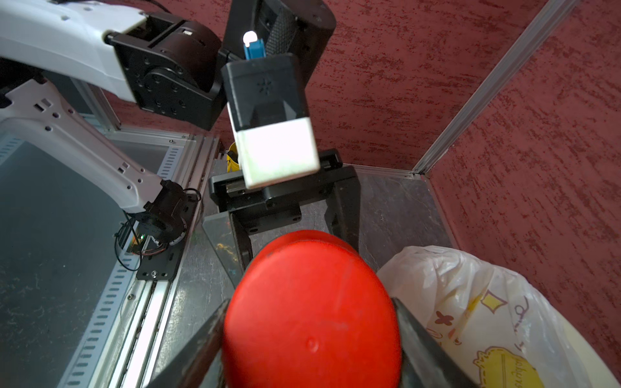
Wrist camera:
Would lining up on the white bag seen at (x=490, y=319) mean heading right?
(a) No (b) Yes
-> (b) Yes
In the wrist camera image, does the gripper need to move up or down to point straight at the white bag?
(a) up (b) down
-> (b) down
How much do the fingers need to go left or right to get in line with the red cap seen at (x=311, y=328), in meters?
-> Right by 0.001 metres.
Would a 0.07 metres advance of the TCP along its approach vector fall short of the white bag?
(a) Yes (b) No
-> (a) Yes
